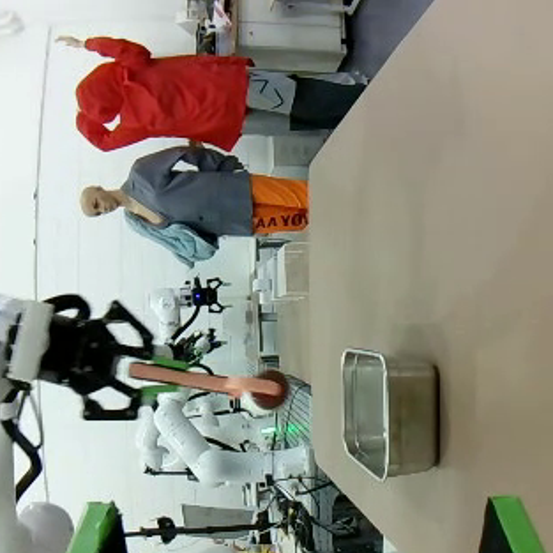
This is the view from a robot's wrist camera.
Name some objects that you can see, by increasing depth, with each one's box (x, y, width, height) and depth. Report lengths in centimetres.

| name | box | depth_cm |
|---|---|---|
| rectangular metal container | [341, 348, 97, 133] | 58.4 |
| red hooded jacket | [76, 37, 177, 113] | 300.1 |
| mannequin | [80, 145, 227, 120] | 338.2 |
| orange pants | [251, 175, 56, 60] | 354.4 |

